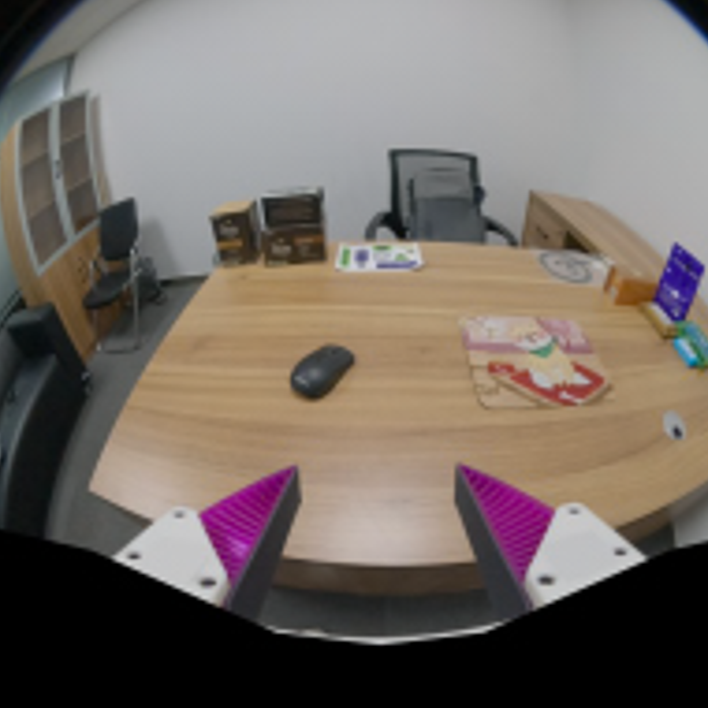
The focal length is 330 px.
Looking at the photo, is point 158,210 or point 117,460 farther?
point 158,210

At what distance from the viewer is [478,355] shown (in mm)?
490

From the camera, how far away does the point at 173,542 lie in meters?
0.079

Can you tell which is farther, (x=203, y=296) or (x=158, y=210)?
(x=158, y=210)

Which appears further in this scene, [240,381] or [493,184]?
[493,184]

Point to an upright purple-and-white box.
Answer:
[676, 285]

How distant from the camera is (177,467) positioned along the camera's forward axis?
0.371 meters

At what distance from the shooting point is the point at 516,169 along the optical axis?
4.959ft

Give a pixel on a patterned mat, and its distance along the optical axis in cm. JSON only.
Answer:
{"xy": [534, 359], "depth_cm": 47.7}

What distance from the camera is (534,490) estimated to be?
1.067 feet

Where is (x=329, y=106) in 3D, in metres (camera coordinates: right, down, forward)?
(-0.165, -1.348, 1.394)

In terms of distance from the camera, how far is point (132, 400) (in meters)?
0.457

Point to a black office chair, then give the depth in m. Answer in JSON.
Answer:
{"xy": [437, 195], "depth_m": 1.230}

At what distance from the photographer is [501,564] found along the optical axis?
0.253 feet

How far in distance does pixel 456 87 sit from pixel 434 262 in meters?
1.378

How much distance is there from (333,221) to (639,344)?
69.27 inches

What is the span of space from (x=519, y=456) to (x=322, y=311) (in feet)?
1.372

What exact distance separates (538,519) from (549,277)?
744mm

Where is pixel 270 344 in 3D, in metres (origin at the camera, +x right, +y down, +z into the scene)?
(-0.143, -0.016, 0.541)

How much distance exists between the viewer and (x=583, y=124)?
1.189 metres

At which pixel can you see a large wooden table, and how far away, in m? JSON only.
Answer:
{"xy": [374, 437], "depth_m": 0.402}
